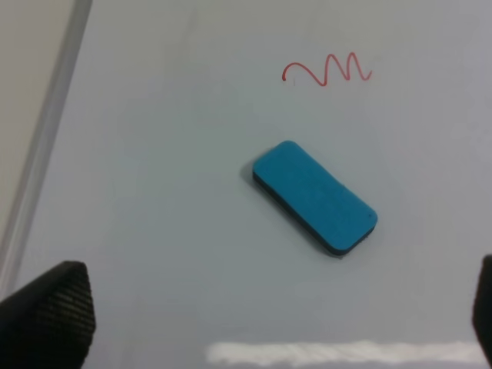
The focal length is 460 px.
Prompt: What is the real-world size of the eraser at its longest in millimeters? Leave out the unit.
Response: 109

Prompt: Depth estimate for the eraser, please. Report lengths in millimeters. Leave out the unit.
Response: 369

